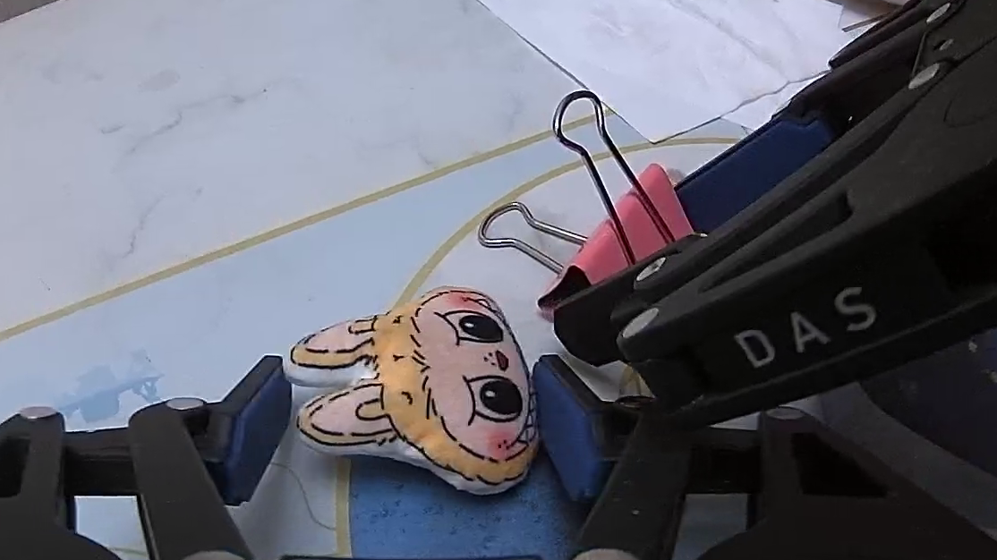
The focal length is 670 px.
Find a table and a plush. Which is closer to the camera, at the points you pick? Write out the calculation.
Table: pixel (168, 80), depth ~ 31.0 cm
Plush: pixel (423, 389), depth ~ 13.8 cm
Compare the depths: 13.8 < 31.0
Answer: plush
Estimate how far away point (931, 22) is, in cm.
10.7
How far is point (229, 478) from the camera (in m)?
0.102
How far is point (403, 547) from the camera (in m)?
0.142
